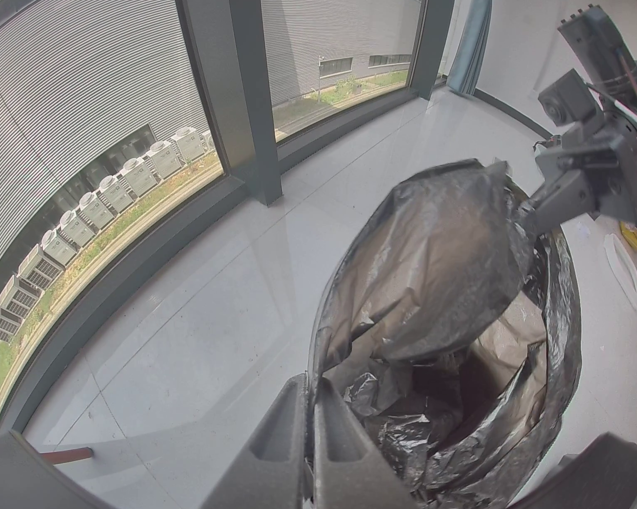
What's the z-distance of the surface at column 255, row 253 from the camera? 50.7 centimeters
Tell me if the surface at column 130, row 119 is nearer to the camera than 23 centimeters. No
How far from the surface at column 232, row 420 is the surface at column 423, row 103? 179.4 centimeters
